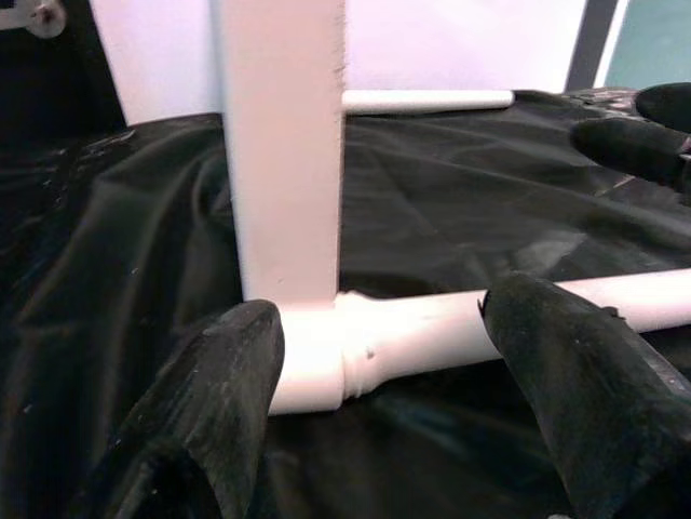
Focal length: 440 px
How far is the point at <631, 39> from me, looking through this camera in m? Format: JSON -> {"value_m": 0.850}
What's farther from the viewpoint: the point at <12, 221> or the joint seen at <346, 353>? Format: JSON -> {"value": "point at <12, 221>"}
Guess how far the point at <410, 175> is from the lens. (in m) Format: JSON -> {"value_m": 0.436}
Could you estimate how far the point at <164, 131> is from the camera in m? Format: JSON -> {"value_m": 0.576}
Distance of the point at <240, 108> from the lens in m? Format: JSON -> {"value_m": 0.134}
Is the point at <236, 50> more than 0.2 metres from where the picture was taken? Format: JSON -> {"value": false}
Tell me how far it is between the point at <236, 50> and the joint seen at <346, 353>. (in m) Format: JSON -> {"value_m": 0.122}
Find out if the point at <597, 431> is farther than 0.03 metres from the camera
Format: JSON -> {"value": true}
